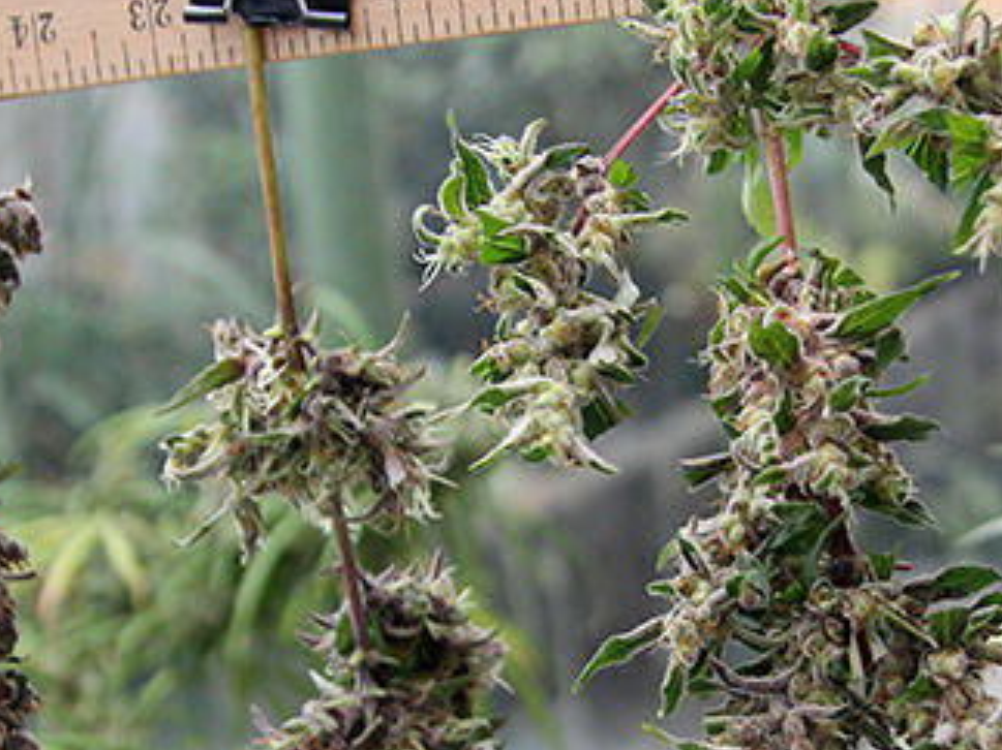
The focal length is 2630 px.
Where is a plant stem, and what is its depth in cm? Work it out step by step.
Location: (299, 333)
Edges: (249, 23), (367, 674)
Span in pixels = sqrt((367 - 249)^2 + (674 - 23)^2) = 662 px
Actual span: about 14.7 cm
Depth = focal length * actual span / span in pixels = 2630 * 14.7 / 662 = 58.4 cm
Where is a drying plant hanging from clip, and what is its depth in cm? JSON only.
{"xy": [392, 732], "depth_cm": 59.4}
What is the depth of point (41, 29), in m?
0.610
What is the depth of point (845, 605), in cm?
53.2
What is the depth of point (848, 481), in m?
0.523
